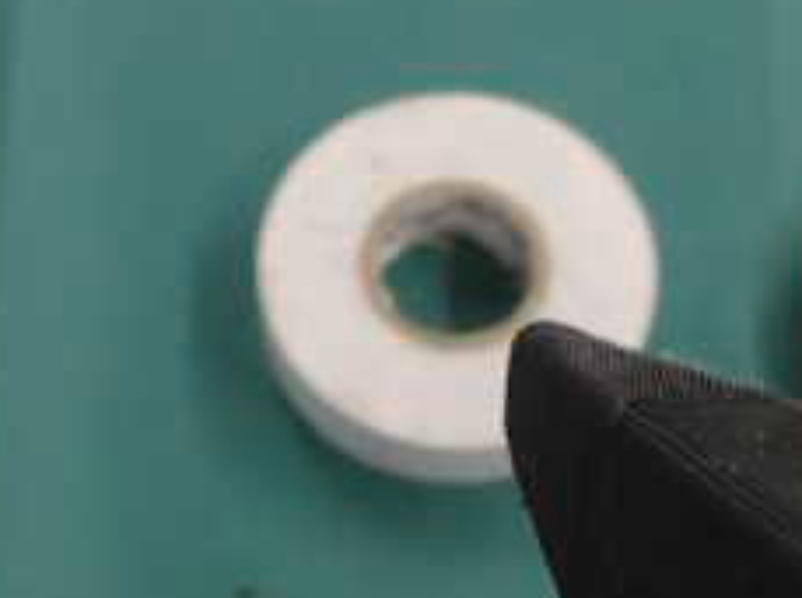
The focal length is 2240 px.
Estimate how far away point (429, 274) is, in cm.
45.4
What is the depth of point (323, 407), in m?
0.43
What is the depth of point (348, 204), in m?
0.44
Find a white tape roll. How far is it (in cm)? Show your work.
Location: (443, 166)
Edge pixels: (304, 416), (584, 136)
Apparent size = √((584 - 304)² + (416 - 136)²) = 396 px
Actual size ≈ 8.0 cm
Depth = focal length · actual size / apparent size = 2240 · 8.0 / 396 = 45.3 cm
